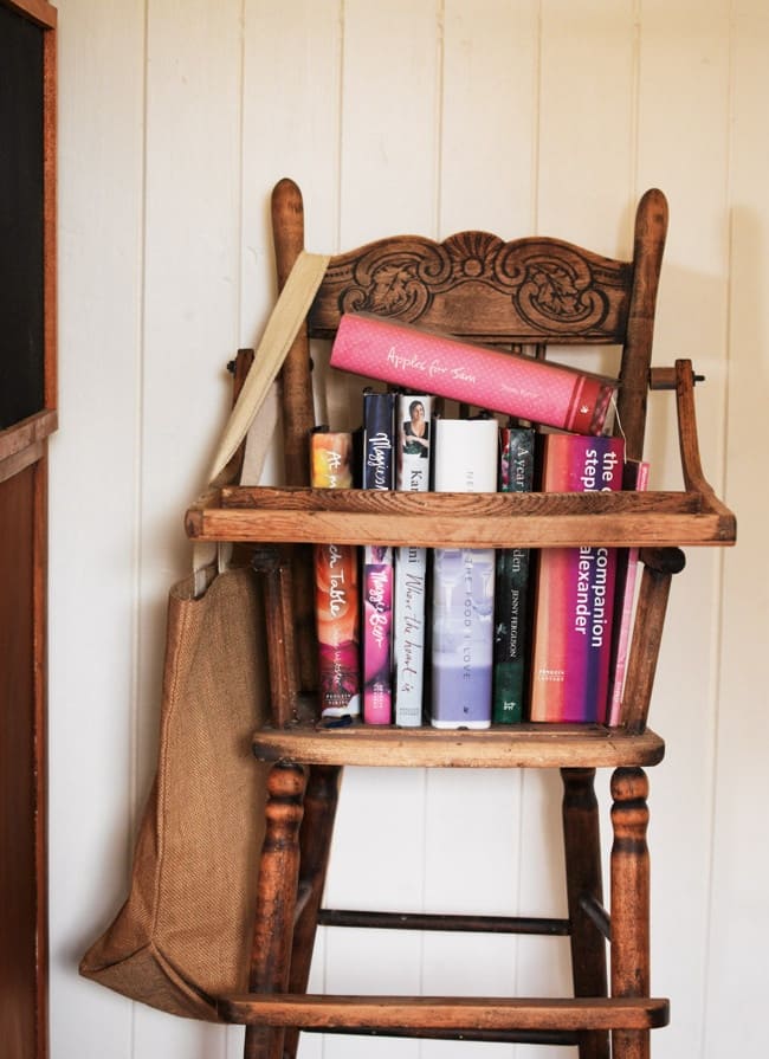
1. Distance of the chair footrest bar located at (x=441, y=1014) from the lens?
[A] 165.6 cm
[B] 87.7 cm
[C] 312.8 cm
A
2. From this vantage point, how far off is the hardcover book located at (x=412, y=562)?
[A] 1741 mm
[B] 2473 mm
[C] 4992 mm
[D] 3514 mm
A
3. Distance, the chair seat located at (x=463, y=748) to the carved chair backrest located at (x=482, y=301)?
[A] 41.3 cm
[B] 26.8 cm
A
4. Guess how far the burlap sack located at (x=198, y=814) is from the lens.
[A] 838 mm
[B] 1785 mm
B
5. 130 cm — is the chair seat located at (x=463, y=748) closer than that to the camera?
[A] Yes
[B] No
B
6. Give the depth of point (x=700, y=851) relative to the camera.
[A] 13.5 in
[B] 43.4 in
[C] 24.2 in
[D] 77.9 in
D
